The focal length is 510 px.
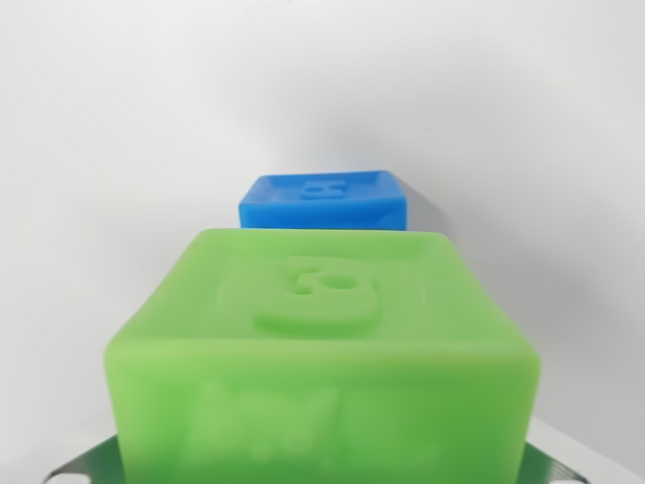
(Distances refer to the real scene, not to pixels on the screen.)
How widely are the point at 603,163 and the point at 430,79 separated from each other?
0.257 feet

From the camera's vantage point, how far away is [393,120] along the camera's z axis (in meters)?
0.203

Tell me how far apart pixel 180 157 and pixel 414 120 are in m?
0.095

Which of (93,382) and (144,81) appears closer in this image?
(144,81)

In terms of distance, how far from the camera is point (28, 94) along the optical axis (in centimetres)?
20.0

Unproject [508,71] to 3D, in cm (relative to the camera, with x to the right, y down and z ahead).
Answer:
(6.9, -6.7, 19.8)

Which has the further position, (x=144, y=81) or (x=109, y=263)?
(x=109, y=263)

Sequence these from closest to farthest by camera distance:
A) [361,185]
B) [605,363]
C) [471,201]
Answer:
[361,185], [471,201], [605,363]

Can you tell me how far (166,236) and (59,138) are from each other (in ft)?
0.183

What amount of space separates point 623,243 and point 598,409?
0.080m

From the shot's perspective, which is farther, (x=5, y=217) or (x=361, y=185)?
(x=5, y=217)

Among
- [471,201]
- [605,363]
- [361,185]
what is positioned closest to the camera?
[361,185]

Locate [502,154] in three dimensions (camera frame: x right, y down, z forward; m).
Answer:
(0.069, -0.036, 0.207)

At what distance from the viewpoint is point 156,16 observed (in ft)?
0.632

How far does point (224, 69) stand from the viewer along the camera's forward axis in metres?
0.198

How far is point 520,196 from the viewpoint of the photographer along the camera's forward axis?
21.1 centimetres

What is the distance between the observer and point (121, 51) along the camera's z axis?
196 millimetres

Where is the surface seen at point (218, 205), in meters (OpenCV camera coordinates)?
(-0.047, -0.016, 0.212)

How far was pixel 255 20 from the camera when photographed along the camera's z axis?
19.3 cm

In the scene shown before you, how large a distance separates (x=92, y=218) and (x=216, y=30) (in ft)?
0.300

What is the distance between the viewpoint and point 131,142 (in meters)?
0.205

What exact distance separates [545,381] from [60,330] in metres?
0.219

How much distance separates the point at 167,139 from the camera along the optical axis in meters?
0.205
